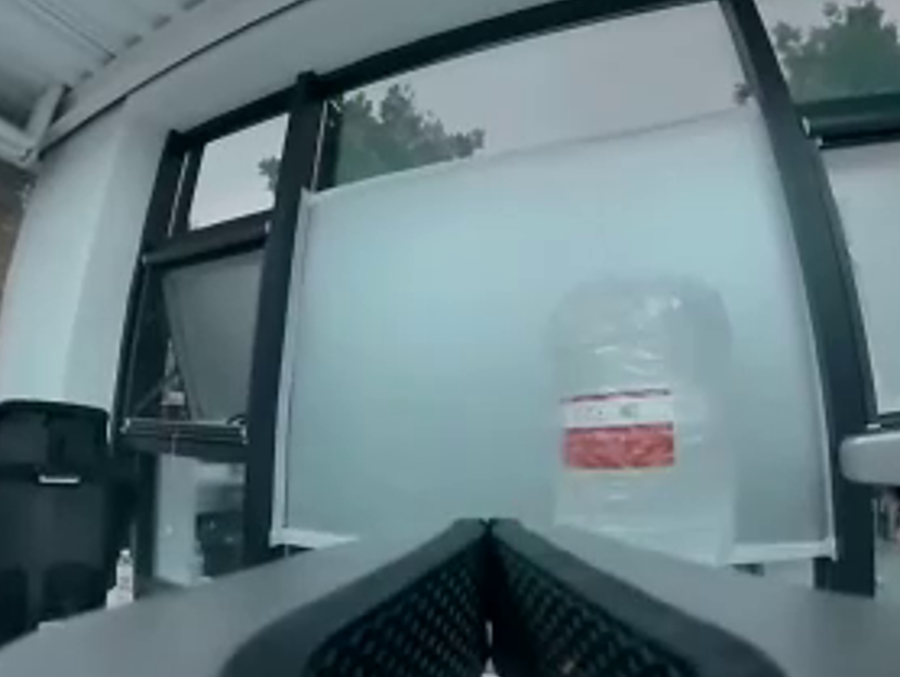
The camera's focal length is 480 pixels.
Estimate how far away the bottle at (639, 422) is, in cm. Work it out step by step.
True span ≈ 22.8 cm
Edges: (558, 422), (726, 422)
Span in pixels = 726 - 558 = 168 px
Distance from the camera = focal length · true span / span in pixels = 480 · 22.8 / 168 = 65.1 cm
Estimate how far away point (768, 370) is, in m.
1.102
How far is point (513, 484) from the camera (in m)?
1.261
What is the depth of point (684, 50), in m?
1.420
